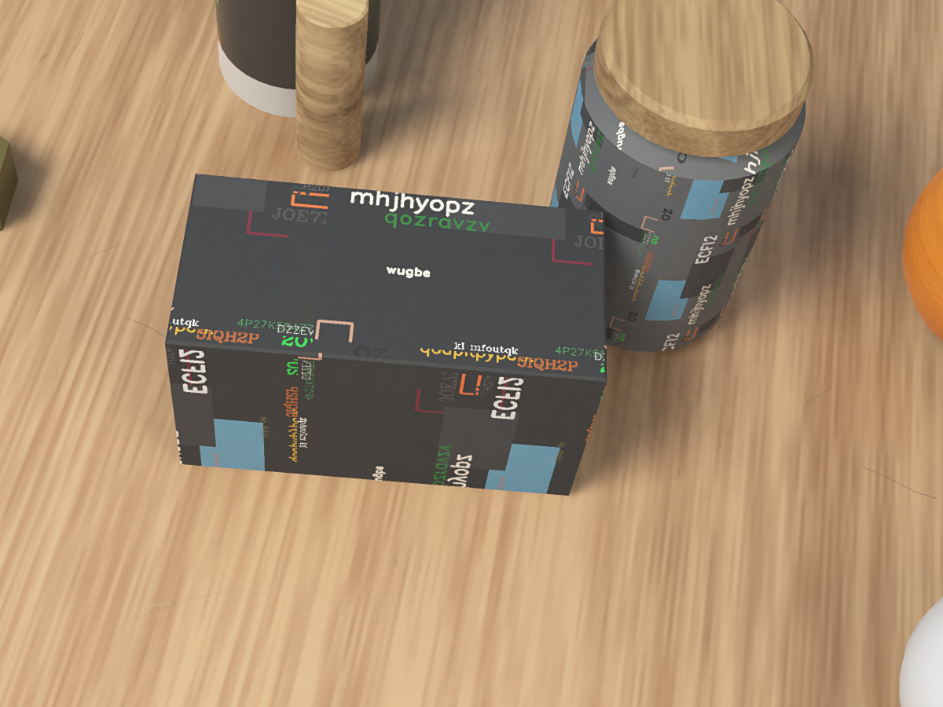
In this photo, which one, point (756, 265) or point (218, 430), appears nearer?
point (218, 430)

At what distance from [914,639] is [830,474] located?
0.264 feet

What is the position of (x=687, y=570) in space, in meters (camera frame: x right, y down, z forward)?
(0.067, 0.067, 0.468)

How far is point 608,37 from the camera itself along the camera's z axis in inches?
16.82

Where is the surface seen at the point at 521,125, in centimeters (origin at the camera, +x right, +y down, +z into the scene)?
(1.9, -8.5, 56.0)

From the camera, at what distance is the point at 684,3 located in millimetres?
438

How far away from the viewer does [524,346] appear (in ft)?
1.386

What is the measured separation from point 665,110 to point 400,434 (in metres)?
0.122

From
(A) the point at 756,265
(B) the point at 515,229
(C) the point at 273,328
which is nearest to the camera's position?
(C) the point at 273,328

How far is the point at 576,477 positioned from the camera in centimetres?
48.2

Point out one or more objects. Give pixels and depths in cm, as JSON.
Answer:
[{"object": "jar", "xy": [682, 154], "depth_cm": 42.7}, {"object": "cylinder", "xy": [330, 81], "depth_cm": 49.9}]

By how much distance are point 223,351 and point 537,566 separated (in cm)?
12.1

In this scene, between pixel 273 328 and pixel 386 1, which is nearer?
pixel 273 328

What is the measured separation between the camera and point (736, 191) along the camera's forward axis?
436 mm

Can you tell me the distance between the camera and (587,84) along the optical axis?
0.442 meters

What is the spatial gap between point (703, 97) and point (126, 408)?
0.669 feet

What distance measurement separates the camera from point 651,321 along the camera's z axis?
0.488 metres

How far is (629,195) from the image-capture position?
1.450 feet
